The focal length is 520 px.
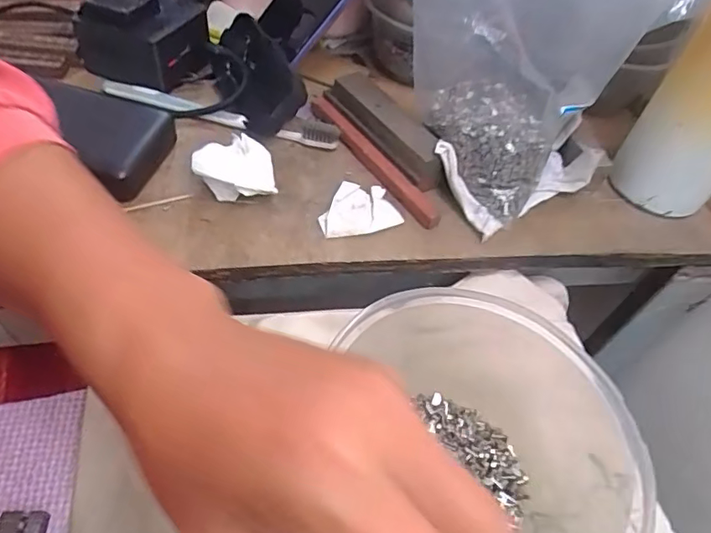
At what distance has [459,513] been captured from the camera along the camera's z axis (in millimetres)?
119

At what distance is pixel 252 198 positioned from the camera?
1.149 feet

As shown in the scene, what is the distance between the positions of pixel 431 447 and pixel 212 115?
1.099 feet

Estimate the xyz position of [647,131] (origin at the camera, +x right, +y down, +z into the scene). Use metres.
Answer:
(0.204, -0.094, 0.373)

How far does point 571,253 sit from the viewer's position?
36.4 centimetres

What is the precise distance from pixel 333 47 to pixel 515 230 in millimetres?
258

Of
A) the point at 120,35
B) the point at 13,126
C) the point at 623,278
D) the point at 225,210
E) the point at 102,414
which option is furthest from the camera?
the point at 623,278

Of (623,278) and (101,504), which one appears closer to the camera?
(101,504)

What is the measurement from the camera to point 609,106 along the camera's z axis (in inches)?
17.94

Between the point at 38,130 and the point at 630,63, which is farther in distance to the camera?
the point at 630,63

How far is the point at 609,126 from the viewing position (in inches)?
18.45

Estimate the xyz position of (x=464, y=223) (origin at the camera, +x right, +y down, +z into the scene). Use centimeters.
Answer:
(7.4, -3.0, 36.3)

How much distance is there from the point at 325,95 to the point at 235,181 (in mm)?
134

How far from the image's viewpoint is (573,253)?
1.194ft

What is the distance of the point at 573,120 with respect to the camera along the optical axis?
396 mm

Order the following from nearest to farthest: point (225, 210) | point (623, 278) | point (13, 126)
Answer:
1. point (13, 126)
2. point (225, 210)
3. point (623, 278)

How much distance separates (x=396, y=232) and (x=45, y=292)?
0.223 metres

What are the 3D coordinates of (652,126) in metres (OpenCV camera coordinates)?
(0.206, -0.097, 0.369)

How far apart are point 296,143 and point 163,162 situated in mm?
97

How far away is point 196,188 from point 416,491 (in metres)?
0.281

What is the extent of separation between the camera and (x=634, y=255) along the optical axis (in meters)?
0.366

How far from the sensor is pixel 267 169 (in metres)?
0.341

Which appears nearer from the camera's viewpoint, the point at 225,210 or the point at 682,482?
the point at 225,210
